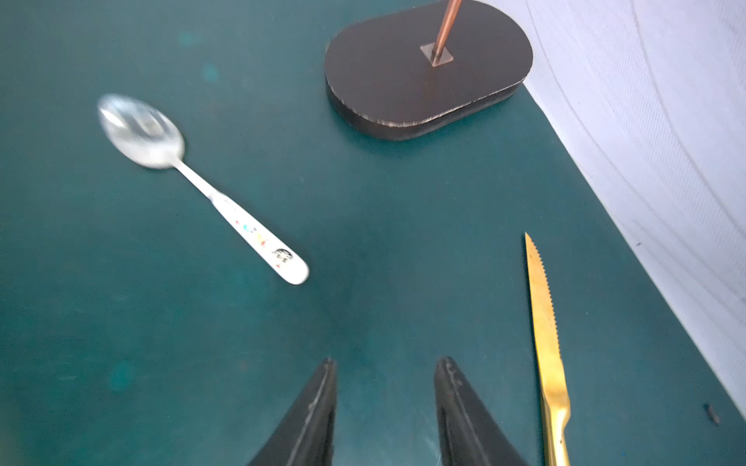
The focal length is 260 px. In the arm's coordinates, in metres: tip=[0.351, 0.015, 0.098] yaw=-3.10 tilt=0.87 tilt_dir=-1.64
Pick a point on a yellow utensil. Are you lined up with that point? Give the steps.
Yellow utensil: pixel (555, 400)
Spot straight below the gripper: (357, 366)
Gap right in the image ~ 0.141 m
Gap up in the image ~ -0.020 m
Image right, in the arm's axes = (cos(yaw), sin(yaw)) = (cos(-3.10), sin(-3.10)) = (-0.999, -0.042)
Image up, in the arm's axes = (-sin(yaw), cos(yaw)) = (0.042, -0.999)
Move = gap right * image right + gap up * image up = 0.141 * (-0.999, -0.042) + (-0.020) * (0.042, -0.999) = (-0.142, 0.014) m
Target = tip + move = (0.351, 0.015) + (-0.142, 0.014) = (0.209, 0.029) m
Length of the move = sqrt((-0.142)**2 + 0.014**2) = 0.143 m
Lined up (within 0.02 m)? 0.143 >= 0.02, so no
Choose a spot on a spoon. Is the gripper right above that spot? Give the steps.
Spoon: pixel (138, 128)
Spot straight below the gripper: (357, 366)
Gap right in the image ~ -0.177 m
Gap up in the image ~ 0.156 m
Image right, in the arm's axes = (cos(yaw), sin(yaw)) = (cos(-3.10), sin(-3.10)) = (-0.999, -0.042)
Image up, in the arm's axes = (-sin(yaw), cos(yaw)) = (0.042, -0.999)
Move = gap right * image right + gap up * image up = -0.177 * (-0.999, -0.042) + 0.156 * (0.042, -0.999) = (0.183, -0.148) m
Target = tip + move = (0.351, 0.015) + (0.183, -0.148) = (0.534, -0.133) m
Length of the move = sqrt(0.183**2 + (-0.148)**2) = 0.235 m
Lined up (within 0.02 m)? 0.235 >= 0.02, so no
